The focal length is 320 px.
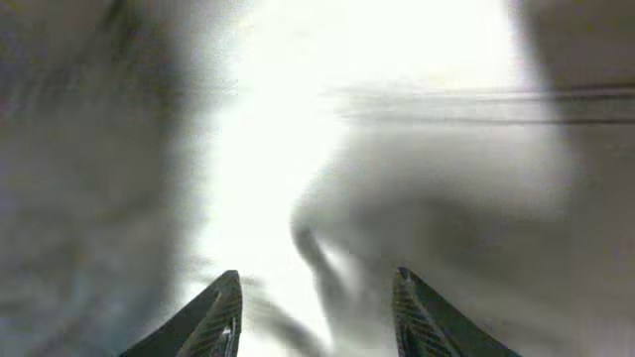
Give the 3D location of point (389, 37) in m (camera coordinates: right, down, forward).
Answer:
(0.031, -0.058, 0.133)

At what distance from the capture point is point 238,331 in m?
0.094

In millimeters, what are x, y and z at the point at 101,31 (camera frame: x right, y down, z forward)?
(-121, -83, 181)

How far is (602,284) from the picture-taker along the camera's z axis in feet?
0.357

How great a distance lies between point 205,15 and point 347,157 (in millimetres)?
103

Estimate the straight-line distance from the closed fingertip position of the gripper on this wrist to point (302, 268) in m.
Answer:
0.046

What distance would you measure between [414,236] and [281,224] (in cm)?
5.7

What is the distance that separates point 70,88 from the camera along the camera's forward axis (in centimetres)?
18.5

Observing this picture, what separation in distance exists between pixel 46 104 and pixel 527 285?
0.263 meters

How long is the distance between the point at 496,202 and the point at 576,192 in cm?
2.6

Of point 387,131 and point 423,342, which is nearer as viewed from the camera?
point 423,342

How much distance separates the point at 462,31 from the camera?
0.409ft

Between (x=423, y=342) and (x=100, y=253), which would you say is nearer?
(x=423, y=342)

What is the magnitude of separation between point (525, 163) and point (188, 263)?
152 millimetres

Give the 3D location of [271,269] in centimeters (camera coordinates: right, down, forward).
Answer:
(-1.9, 4.1, 14.4)

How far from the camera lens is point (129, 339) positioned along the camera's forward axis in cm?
16.4

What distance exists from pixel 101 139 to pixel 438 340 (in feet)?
0.624

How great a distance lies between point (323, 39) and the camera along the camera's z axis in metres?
0.141

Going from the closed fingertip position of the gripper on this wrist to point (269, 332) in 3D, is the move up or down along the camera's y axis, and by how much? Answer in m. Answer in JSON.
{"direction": "down", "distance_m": 0.035}

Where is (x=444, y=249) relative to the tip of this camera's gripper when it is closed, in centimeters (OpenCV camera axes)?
(5.0, -0.7, 2.9)

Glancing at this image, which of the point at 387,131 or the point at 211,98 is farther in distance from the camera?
the point at 211,98

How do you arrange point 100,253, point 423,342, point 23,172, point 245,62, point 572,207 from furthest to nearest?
point 23,172
point 100,253
point 245,62
point 572,207
point 423,342

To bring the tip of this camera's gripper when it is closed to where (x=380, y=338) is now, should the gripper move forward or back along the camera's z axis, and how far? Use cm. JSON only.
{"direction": "forward", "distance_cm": 3.5}

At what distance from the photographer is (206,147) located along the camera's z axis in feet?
0.514

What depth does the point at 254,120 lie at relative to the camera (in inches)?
5.90

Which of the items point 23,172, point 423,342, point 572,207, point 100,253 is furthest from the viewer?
point 23,172

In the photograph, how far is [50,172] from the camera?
18.7 cm
